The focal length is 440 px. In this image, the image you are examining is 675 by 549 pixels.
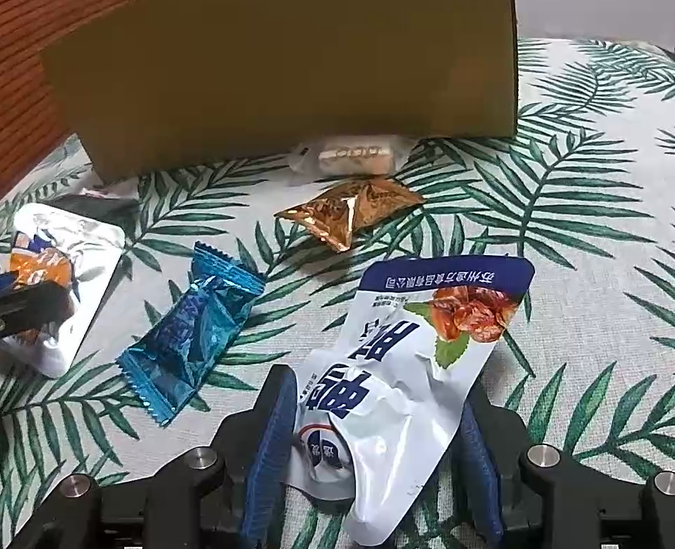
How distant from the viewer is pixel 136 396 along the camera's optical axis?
0.497 ft

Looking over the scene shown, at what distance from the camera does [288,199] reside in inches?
8.88

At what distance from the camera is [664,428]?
9.6 cm

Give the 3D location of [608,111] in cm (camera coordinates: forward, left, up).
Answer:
(23.1, -17.8, 10.8)

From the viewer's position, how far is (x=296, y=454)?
11.1cm

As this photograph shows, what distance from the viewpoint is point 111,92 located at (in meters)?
0.25

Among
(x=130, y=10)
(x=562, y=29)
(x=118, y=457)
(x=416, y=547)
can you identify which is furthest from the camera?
(x=562, y=29)

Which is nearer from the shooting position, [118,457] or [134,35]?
[118,457]

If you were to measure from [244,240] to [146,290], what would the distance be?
55mm

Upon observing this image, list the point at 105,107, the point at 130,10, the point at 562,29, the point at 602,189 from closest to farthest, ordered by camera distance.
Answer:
the point at 602,189 < the point at 130,10 < the point at 105,107 < the point at 562,29

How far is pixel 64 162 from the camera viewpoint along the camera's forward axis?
1.286ft

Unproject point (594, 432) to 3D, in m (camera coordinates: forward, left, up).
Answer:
(0.103, -0.073, -0.046)

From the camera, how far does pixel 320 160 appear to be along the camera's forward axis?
22.7 cm

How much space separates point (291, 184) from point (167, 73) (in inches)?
4.22

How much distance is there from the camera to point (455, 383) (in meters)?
0.10

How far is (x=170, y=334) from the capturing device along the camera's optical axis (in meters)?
0.15

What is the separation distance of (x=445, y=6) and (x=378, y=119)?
3.01 inches

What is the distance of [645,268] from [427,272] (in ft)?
0.31

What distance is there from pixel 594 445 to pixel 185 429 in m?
0.13

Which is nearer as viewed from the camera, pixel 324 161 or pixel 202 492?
pixel 202 492

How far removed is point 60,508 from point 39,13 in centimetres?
108.0

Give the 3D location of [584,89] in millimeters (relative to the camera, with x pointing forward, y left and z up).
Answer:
(260, -179, 136)
